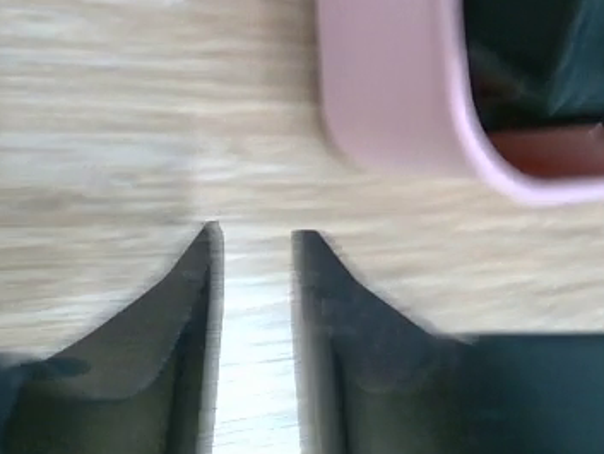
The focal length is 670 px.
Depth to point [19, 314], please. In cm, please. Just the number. 19.0
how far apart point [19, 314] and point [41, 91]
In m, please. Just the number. 0.064
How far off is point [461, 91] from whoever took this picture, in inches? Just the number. 6.2
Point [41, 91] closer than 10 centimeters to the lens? no
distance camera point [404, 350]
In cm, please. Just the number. 8.1
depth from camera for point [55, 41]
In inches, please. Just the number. 7.4
